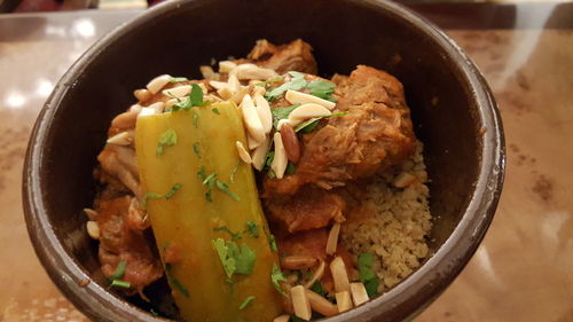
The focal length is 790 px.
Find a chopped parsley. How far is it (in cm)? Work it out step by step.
Pixel: (235, 257)
Opposite edges: (211, 241), (252, 268)
Apparent span = √((252 - 211)² + (268 - 241)²) = 49 px
True span ≈ 1.7 cm
Distance from the camera = focal length · true span / apparent span = 790 · 1.7 / 49 = 27.4 cm
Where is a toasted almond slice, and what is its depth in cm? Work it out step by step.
Pixel: (307, 99)
Opposite edges: (284, 95), (335, 105)
Apparent span = √((335 - 284)² + (105 - 95)²) = 52 px
True span ≈ 1.9 cm
Distance from the camera = focal length · true span / apparent span = 790 · 1.9 / 52 = 28.9 cm
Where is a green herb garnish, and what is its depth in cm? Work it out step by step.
Pixel: (368, 273)
Opposite edges: (363, 253), (373, 296)
Apparent span = √((373 - 363)² + (296 - 253)²) = 44 px
True span ≈ 1.6 cm
Distance from the camera = focal length · true span / apparent span = 790 · 1.6 / 44 = 28.7 cm
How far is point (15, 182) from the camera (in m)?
0.371
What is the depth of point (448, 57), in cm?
30.1
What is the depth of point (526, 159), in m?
0.361
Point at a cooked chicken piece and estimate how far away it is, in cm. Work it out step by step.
Pixel: (354, 135)
Opposite edges: (267, 197), (402, 89)
Apparent span = √((402 - 267)² + (197 - 89)²) = 173 px
True span ≈ 6.3 cm
Distance from the camera = focal length · true span / apparent span = 790 · 6.3 / 173 = 28.8 cm
